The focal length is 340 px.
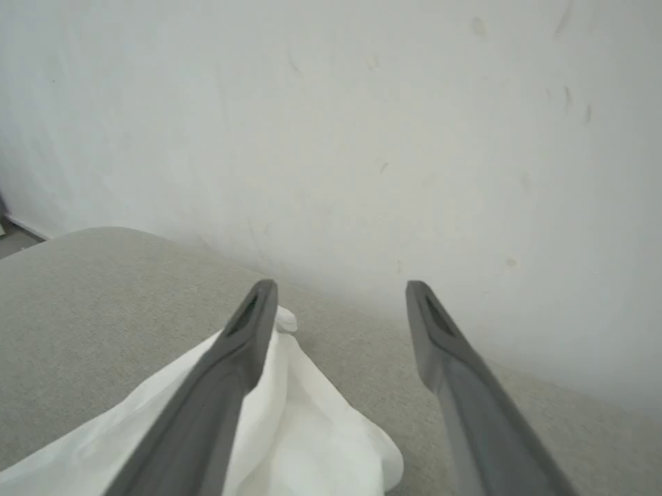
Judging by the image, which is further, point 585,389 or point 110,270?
point 110,270

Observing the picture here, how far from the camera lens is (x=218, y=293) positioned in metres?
0.390

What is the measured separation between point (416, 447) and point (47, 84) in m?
0.918

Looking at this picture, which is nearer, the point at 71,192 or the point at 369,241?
the point at 369,241

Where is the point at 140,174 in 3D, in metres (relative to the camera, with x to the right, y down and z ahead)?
(-0.360, -0.138, 0.650)

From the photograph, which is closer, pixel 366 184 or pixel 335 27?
pixel 335 27

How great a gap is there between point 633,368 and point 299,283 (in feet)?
1.392

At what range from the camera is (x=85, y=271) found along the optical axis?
1.409ft

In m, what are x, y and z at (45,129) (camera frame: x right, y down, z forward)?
(-0.675, -0.281, 0.802)

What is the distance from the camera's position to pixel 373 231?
42.3 centimetres

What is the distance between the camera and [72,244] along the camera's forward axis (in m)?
0.508

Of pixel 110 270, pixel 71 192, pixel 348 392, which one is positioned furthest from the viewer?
pixel 71 192

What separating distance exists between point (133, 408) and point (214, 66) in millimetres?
394

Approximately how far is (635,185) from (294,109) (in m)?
0.341

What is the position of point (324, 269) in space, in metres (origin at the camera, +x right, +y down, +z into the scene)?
(-0.009, 0.032, 0.499)

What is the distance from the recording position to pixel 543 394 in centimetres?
28.4

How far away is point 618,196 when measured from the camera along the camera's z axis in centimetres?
27.2

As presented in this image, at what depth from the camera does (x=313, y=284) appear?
0.528 metres

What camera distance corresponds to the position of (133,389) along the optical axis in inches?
10.49

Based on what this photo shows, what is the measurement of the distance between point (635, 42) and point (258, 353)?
0.320m

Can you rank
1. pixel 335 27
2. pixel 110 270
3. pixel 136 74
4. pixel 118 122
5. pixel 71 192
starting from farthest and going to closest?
pixel 71 192 > pixel 118 122 > pixel 136 74 > pixel 110 270 > pixel 335 27

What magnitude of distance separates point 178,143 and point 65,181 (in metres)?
0.550

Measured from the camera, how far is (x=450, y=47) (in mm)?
286
